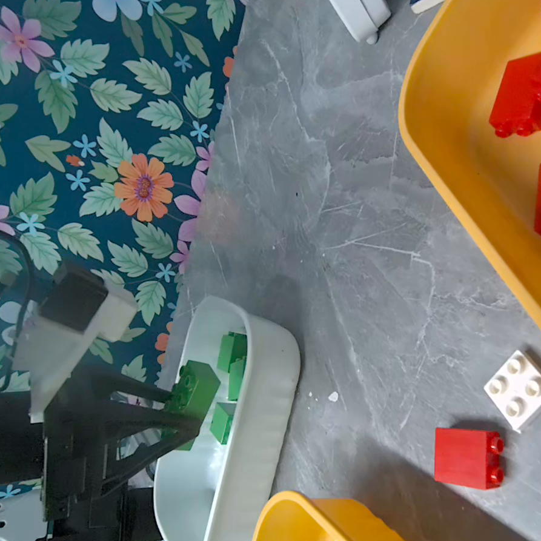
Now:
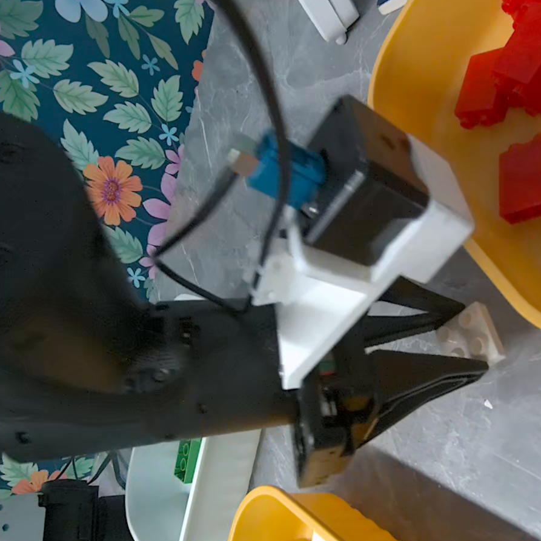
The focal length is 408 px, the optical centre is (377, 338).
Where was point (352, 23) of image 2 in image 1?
[383, 22]
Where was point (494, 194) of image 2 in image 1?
[529, 208]
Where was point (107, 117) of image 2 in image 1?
[141, 115]
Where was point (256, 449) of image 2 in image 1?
[279, 453]
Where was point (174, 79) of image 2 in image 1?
[206, 75]
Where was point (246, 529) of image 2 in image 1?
[270, 529]
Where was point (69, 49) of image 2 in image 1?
[105, 49]
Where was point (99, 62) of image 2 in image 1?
[133, 61]
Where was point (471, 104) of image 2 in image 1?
[507, 111]
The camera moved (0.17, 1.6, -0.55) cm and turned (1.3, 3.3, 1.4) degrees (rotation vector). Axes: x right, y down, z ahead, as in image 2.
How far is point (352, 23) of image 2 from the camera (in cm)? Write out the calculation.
Same point in image 1: (383, 22)
Lens distortion: small, but non-square pixels can throw off triangulation
Depth ≈ 39.9 cm
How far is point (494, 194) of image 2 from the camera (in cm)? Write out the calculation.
Same point in image 1: (529, 208)
Lens distortion: small, but non-square pixels can throw off triangulation
Depth ≈ 26.8 cm
